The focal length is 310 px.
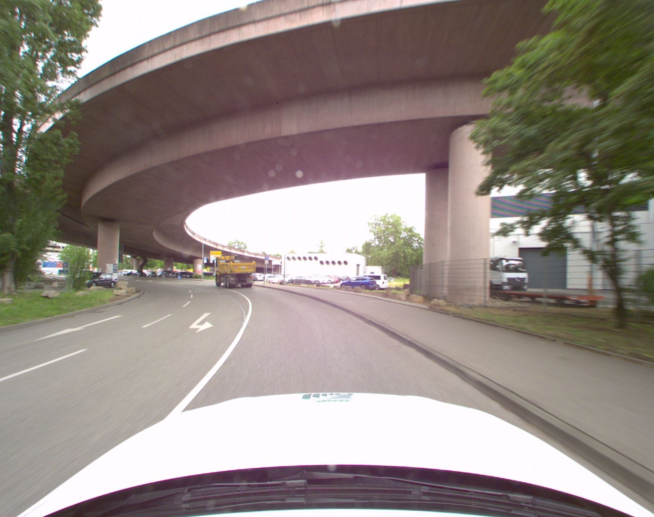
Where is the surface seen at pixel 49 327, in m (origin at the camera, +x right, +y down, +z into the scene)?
(-8.64, 2.11, 9.58)

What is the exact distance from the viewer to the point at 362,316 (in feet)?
34.1

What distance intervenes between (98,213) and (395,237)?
61.9 m

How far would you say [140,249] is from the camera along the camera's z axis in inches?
2391

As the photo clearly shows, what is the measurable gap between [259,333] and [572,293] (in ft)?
40.0

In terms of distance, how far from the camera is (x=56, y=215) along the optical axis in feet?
54.6

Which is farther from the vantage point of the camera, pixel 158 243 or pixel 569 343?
pixel 158 243

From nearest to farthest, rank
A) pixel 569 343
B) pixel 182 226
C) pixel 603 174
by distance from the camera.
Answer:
pixel 569 343 → pixel 603 174 → pixel 182 226

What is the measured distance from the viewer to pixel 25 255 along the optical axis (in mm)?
15221

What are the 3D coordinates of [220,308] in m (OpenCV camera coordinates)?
(-4.73, 2.23, 13.85)

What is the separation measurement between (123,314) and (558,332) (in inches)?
578

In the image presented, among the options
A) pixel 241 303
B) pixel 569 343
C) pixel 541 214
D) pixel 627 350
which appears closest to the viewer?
pixel 627 350

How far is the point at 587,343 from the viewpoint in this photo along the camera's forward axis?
589 cm

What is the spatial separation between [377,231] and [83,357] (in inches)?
3019

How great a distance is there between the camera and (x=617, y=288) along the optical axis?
7669mm

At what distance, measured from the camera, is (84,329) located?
8.97 metres

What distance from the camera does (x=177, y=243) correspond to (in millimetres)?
59542

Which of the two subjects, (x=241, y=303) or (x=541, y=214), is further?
(x=241, y=303)

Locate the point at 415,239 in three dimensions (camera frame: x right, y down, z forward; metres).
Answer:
(22.43, -4.60, 79.85)

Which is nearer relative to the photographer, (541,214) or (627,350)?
(627,350)

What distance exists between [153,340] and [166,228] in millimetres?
47475

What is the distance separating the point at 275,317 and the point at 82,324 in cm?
606

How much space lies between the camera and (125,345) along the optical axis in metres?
6.76
